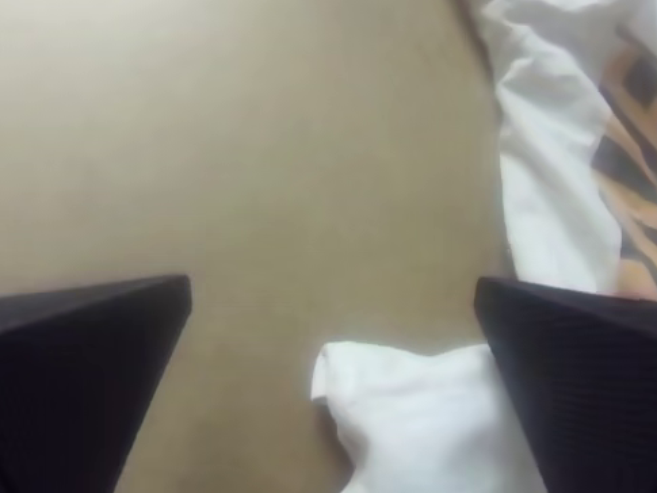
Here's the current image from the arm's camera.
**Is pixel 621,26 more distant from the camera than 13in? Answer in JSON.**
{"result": false}

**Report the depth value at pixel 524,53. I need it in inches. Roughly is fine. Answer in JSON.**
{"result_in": 9}

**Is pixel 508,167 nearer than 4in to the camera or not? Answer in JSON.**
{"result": false}

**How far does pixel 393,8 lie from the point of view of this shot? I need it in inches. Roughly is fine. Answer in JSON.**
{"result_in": 9}

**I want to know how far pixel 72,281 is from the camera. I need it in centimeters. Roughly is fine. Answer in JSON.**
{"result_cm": 13}

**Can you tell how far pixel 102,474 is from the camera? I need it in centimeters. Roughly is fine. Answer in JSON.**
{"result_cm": 7}

